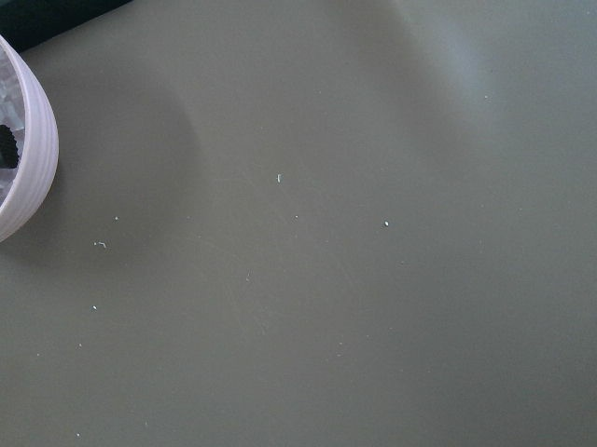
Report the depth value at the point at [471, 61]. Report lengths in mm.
374
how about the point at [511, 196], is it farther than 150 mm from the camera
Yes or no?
Yes
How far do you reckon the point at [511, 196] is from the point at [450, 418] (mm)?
194
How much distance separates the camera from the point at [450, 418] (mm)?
360
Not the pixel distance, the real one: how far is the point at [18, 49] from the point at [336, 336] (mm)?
378
